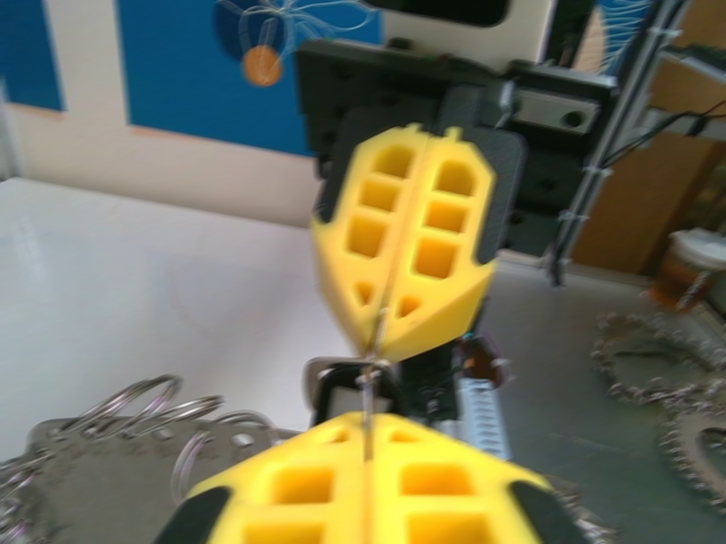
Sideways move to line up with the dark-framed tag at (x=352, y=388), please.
Left 0.5 cm.
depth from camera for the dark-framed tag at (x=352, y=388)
Around 12.8 cm.
